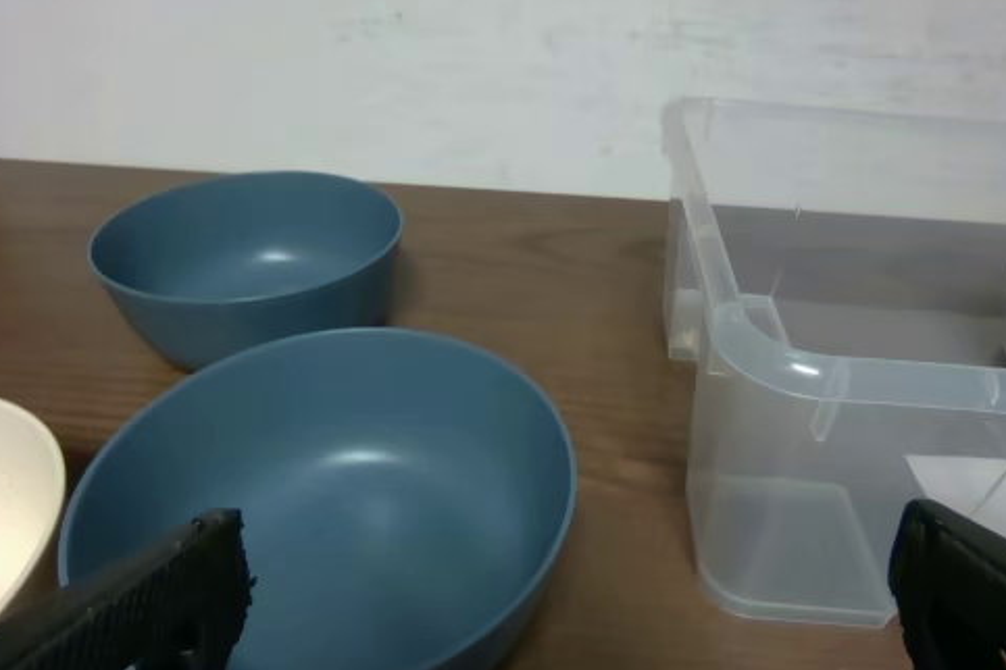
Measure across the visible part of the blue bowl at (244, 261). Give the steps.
True size ≈ 15.7 cm
Edge pixels: (112, 297), (401, 224)
Apparent size = √((401 − 112)² + (297 − 224)²) = 298 px
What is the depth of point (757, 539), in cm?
24.1
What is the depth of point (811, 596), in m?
0.259
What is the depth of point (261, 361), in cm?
29.2
